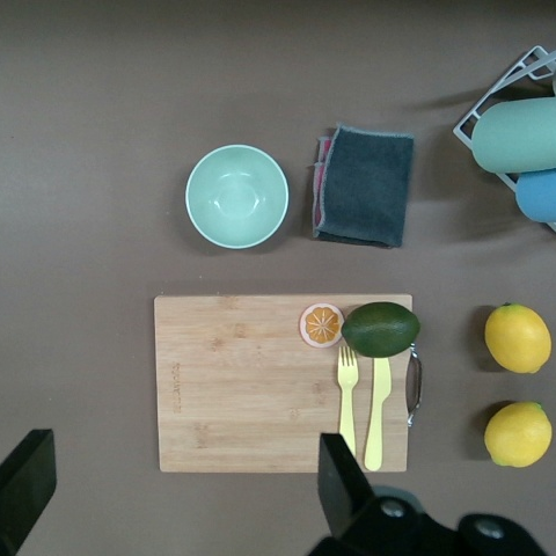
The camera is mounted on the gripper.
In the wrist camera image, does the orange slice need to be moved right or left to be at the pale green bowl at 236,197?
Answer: left
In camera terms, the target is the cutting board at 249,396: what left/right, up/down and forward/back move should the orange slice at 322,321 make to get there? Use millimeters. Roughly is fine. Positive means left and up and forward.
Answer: (+92, -100, +17)
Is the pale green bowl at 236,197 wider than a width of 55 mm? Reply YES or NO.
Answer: YES
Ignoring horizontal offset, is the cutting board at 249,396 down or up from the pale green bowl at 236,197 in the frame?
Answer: down
